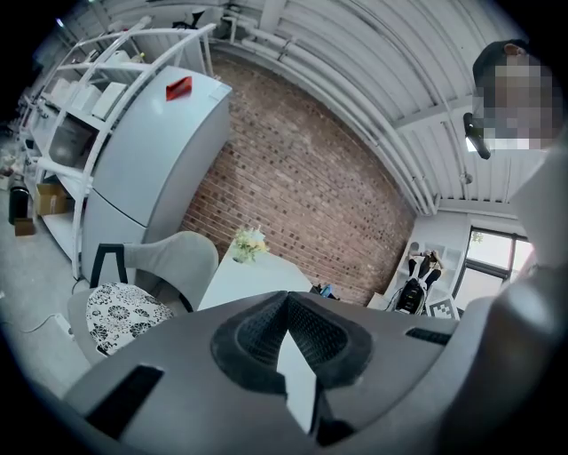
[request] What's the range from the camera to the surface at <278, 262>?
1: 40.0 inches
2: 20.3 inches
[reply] 1: 40.0 inches
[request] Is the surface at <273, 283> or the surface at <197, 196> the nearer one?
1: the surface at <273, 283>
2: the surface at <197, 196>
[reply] 1: the surface at <273, 283>
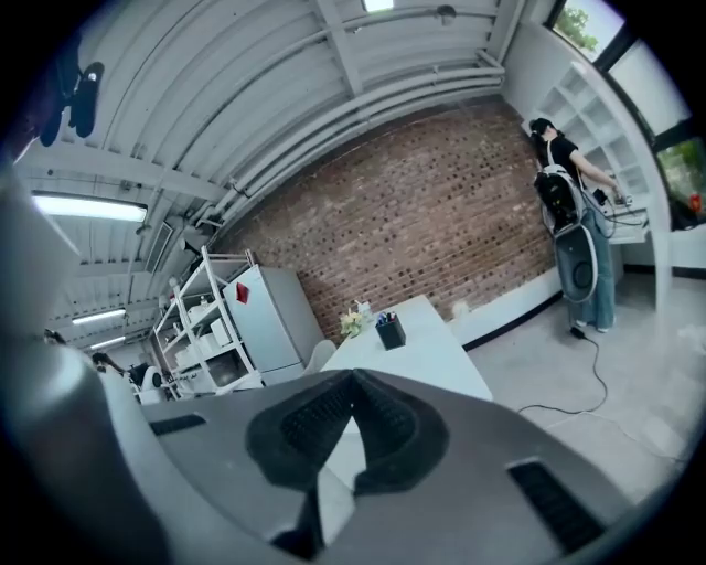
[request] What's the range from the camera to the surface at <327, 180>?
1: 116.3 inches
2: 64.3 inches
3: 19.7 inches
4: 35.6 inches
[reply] 2: 64.3 inches
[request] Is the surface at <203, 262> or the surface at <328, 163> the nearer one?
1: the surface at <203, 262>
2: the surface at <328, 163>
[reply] 1: the surface at <203, 262>
